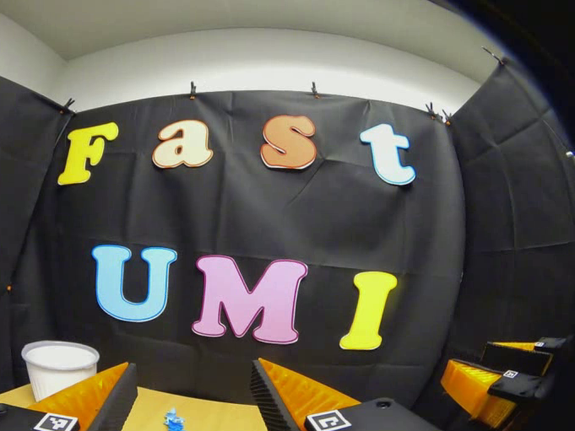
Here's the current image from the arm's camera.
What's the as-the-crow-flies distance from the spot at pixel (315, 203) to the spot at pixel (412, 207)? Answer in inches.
Around 15 inches
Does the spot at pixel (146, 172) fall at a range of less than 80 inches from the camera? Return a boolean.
True
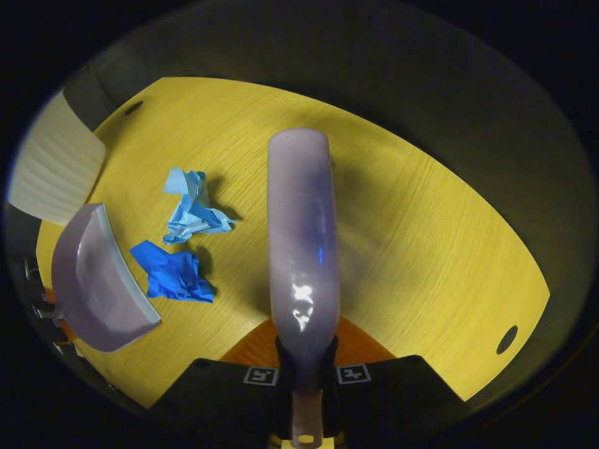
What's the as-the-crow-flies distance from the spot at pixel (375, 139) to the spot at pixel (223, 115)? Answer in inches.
Around 8 inches
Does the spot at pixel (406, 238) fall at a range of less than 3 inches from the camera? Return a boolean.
False
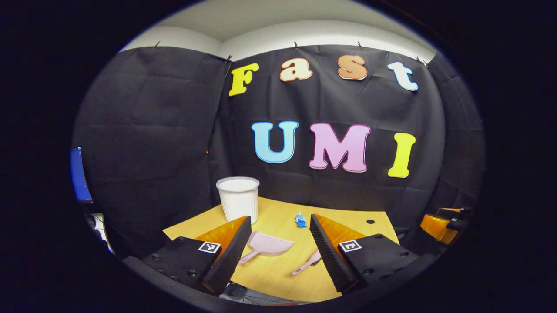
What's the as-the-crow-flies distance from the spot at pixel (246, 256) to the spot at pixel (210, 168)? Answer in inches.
Around 34 inches
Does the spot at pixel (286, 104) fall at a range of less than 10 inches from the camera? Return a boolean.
False
